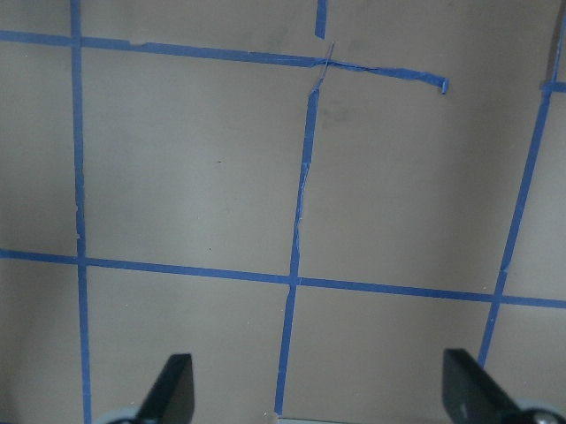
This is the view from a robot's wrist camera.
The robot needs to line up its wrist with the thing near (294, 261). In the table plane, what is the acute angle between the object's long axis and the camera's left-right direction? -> Approximately 85°.
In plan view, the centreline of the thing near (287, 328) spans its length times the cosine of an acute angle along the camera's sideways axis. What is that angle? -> Approximately 84°.
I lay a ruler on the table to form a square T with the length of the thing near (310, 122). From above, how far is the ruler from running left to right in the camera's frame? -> Approximately 1°.
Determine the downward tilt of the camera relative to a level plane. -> Approximately 75°.
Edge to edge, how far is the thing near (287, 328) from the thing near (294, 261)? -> Approximately 0.010 metres.
